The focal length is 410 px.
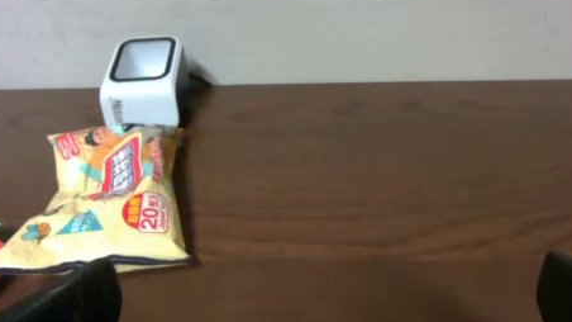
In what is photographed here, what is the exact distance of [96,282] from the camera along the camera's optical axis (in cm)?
8.9

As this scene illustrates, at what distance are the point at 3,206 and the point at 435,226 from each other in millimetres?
401

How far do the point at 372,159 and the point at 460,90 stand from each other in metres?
0.216

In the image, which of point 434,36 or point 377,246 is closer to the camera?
point 377,246

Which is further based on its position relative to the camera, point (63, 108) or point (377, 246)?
point (63, 108)

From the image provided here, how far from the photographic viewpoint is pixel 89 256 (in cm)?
29.6

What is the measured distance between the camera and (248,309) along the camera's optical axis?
28.5 cm

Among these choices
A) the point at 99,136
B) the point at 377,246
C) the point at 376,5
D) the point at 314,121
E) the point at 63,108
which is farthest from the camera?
the point at 63,108

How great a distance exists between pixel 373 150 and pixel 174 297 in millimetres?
249

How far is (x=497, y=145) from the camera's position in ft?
1.399

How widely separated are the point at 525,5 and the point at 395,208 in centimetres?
38.2

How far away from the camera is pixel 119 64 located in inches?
20.51

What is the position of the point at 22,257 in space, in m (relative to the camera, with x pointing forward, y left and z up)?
(0.294, 0.176, -0.065)

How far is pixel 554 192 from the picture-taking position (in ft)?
1.158

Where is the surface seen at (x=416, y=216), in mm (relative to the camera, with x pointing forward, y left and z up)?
(346, -113, -47)

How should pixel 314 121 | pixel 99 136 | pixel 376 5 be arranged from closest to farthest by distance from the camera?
pixel 99 136
pixel 314 121
pixel 376 5

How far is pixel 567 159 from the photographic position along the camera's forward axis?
15.54 inches

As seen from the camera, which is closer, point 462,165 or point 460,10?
point 462,165

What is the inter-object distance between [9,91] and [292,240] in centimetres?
56.7

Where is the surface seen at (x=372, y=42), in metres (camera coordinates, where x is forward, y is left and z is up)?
(0.573, -0.125, 0.169)

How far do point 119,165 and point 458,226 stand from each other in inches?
11.97

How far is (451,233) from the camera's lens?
0.324m

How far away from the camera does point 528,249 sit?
0.301 metres
